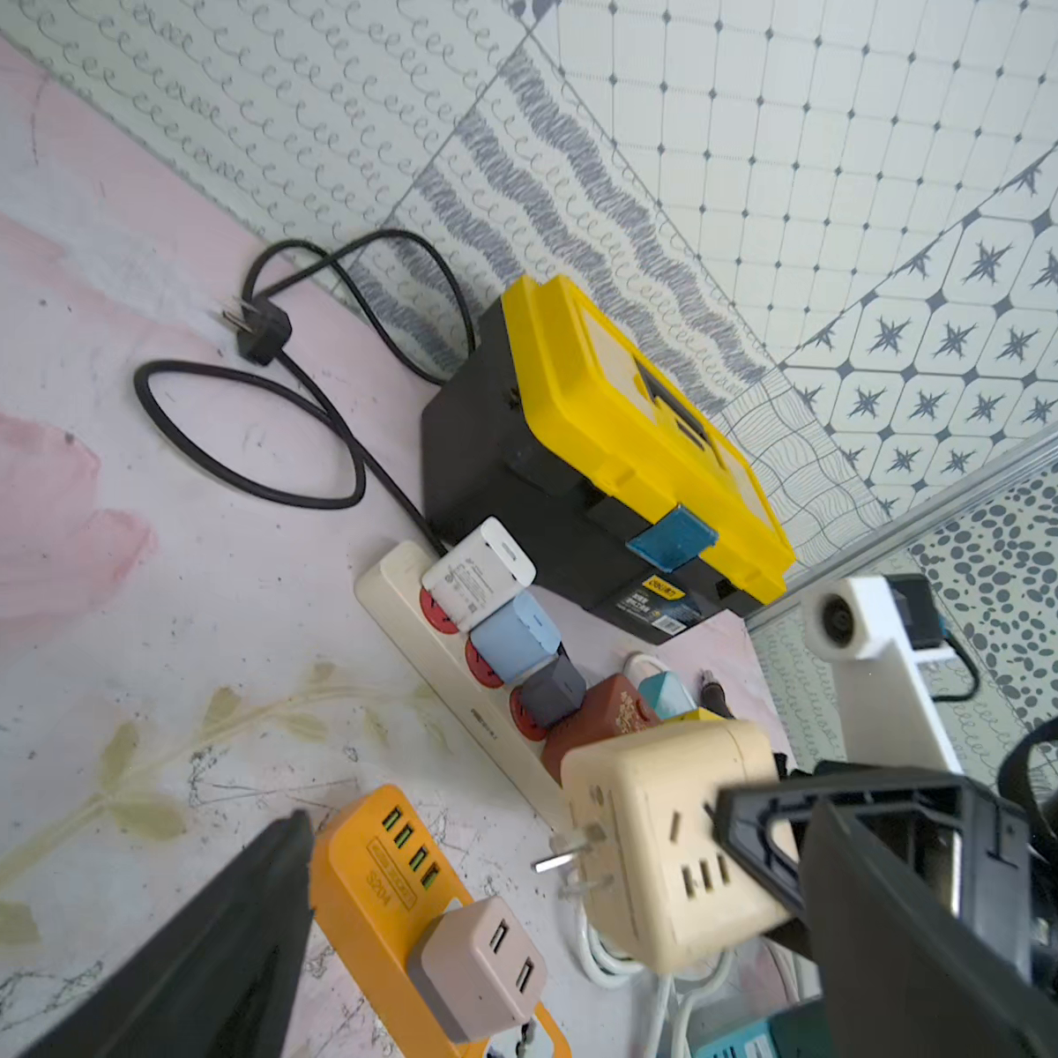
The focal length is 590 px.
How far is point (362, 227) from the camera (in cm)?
54.6
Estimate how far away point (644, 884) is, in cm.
17.2
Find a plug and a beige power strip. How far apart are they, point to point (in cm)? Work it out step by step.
Plug: at (475, 964), depth: about 23.5 cm
Beige power strip: at (387, 589), depth: about 37.2 cm
Gap in the image plane: about 14.4 cm
Depth gap = 37.2 - 23.5 = 13.7 cm
Total distance = sqrt(gap in the image plane^2 + depth gap^2) = sqrt(14.4^2 + 13.7^2) = 19.9 cm
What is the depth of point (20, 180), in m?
0.354
